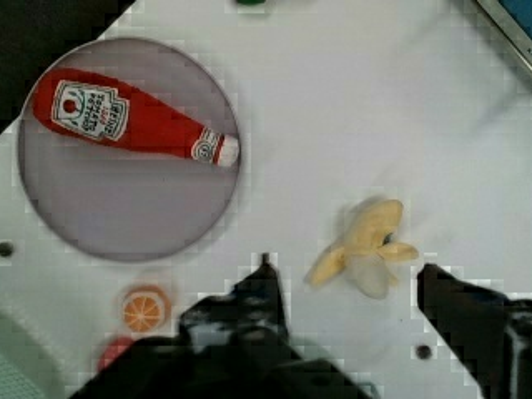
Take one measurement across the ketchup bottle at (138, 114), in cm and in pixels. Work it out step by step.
True size ≈ 6.4 cm
Edge pixels: (129, 151), (144, 93)
Size in the image = √((144 − 129)² + (151 − 93)²) = 60 px
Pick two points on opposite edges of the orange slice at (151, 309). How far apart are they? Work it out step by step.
True size ≈ 5.1 cm
Edge pixels: (123, 309), (168, 309)
Size in the image = 168 − 123 = 45 px
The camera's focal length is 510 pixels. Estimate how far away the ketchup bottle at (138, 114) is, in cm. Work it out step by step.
Distance = focal length × true size ÷ size in the image = 510 × 6.4 ÷ 60 = 54.4 cm
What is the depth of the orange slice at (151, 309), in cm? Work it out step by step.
Distance = focal length × true size ÷ size in the image = 510 × 5.1 ÷ 45 = 57.8 cm
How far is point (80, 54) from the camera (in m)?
0.58
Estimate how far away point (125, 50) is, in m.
0.58
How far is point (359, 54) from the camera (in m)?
0.60
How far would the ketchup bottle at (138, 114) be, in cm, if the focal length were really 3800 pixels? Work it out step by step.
Distance = focal length × true size ÷ size in the image = 3800 × 6.4 ÷ 60 = 405.3 cm
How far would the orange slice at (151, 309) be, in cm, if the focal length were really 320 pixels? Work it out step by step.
Distance = focal length × true size ÷ size in the image = 320 × 5.1 ÷ 45 = 36.3 cm
